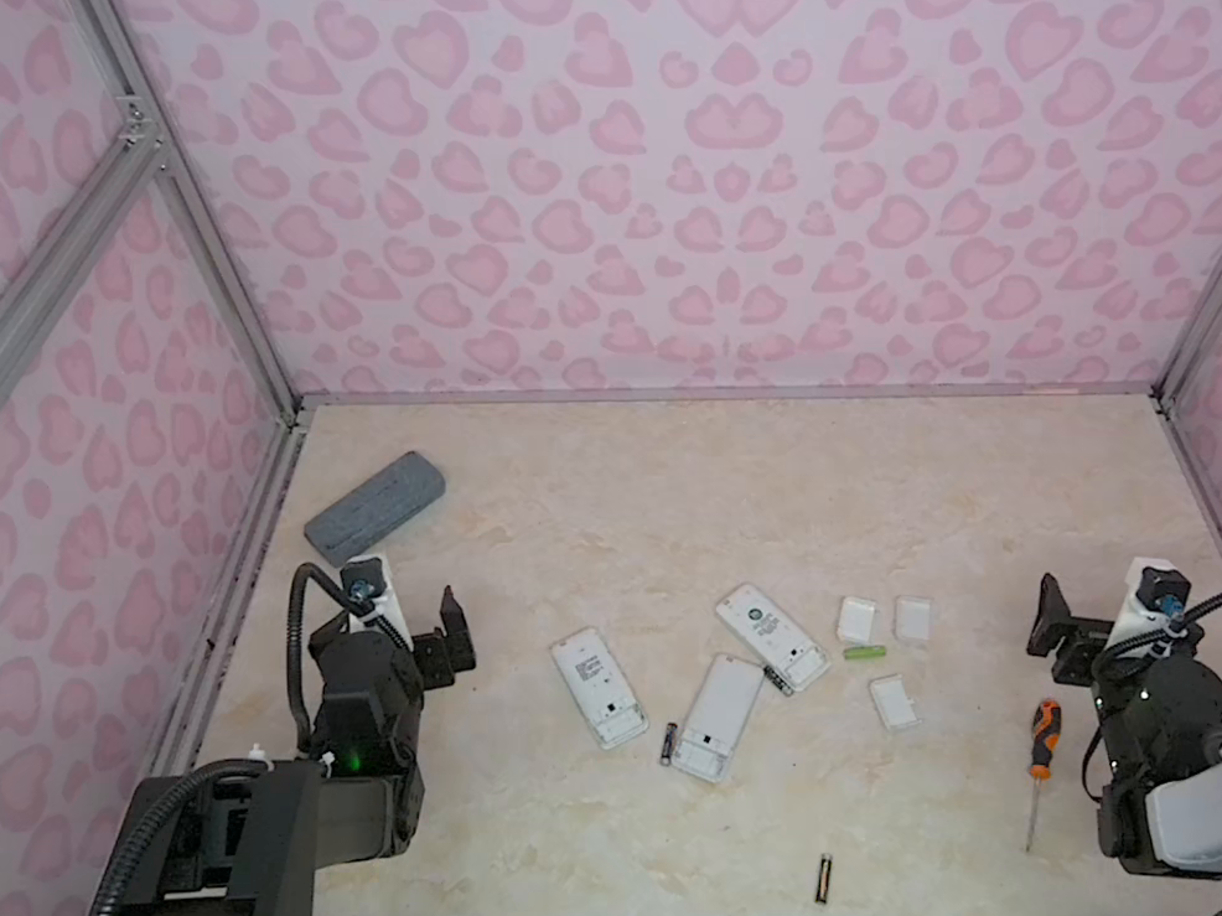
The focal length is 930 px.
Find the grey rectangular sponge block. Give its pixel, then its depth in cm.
(402, 491), 108.9 cm
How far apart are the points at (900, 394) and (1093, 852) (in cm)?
61.3
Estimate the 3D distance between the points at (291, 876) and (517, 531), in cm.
64.1
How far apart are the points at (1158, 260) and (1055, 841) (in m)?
0.693
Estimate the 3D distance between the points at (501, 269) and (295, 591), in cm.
56.3
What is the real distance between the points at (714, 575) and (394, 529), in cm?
37.7
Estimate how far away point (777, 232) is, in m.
1.082
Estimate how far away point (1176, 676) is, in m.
0.718
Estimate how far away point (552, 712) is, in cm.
94.2
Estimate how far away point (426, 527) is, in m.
1.096
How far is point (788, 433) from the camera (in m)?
1.194
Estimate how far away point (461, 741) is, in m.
0.933
